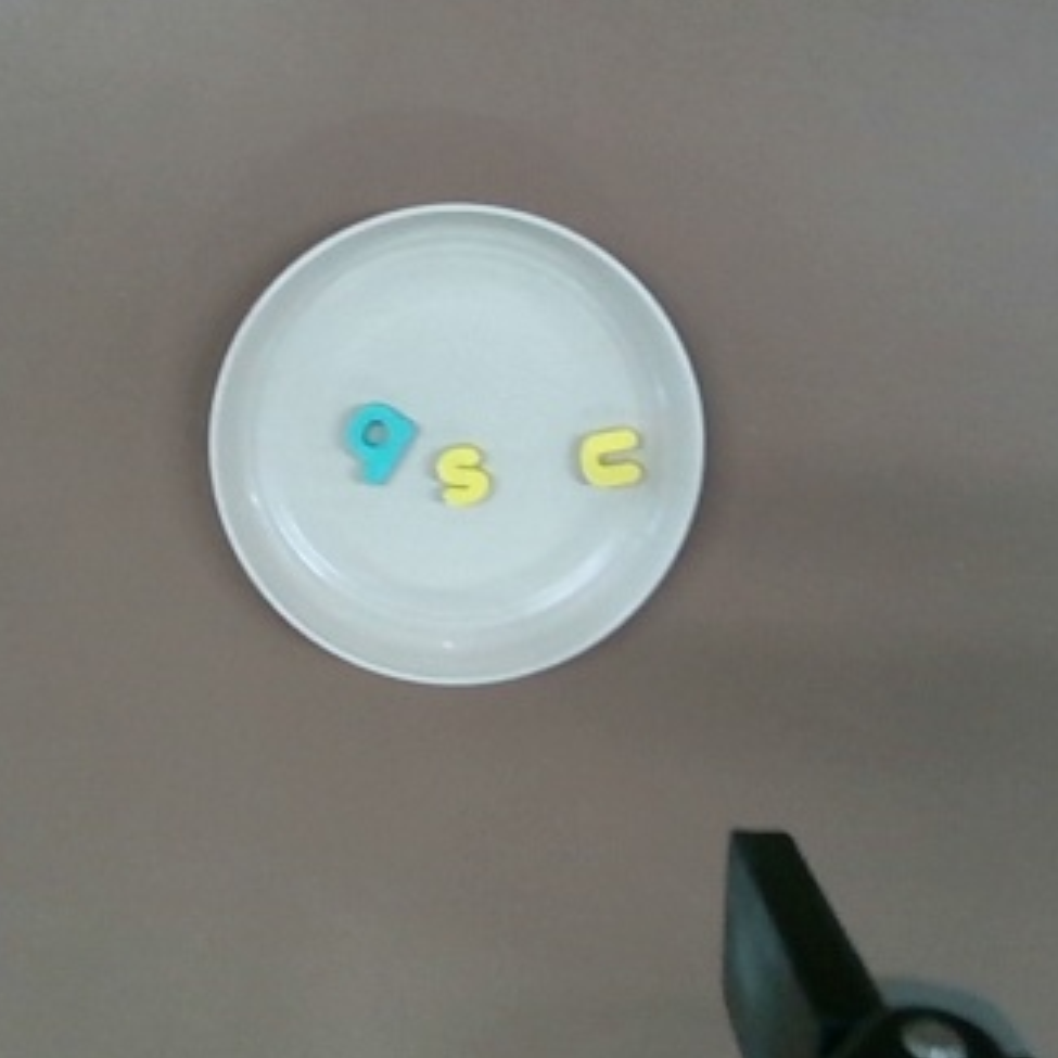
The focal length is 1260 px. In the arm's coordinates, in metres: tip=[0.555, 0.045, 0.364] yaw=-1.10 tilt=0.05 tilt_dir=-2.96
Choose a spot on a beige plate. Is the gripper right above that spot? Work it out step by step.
Beige plate: at (460, 281)
Spot straight below the gripper: (428, 399)
Error right in the image ≈ 0.015 m
Error up in the image ≈ 0.049 m
Image right, in the arm's axes = (cos(yaw), sin(yaw)) = (cos(-1.10), sin(-1.10)) = (0.454, -0.891)
Image up, in the arm's axes = (-sin(yaw), cos(yaw)) = (0.891, 0.454)
Move = error right × image right + error up × image up = 0.015 × (0.454, -0.891) + 0.049 × (0.891, 0.454) = (0.050, 0.009) m
Goal = tip + move = (0.555, 0.045) + (0.050, 0.009) = (0.605, 0.054) m
Distance to move = √(0.050² + 0.009²) = 0.051 m
Lined up (within 0.02 m)? 0.051 ≥ 0.02, so no
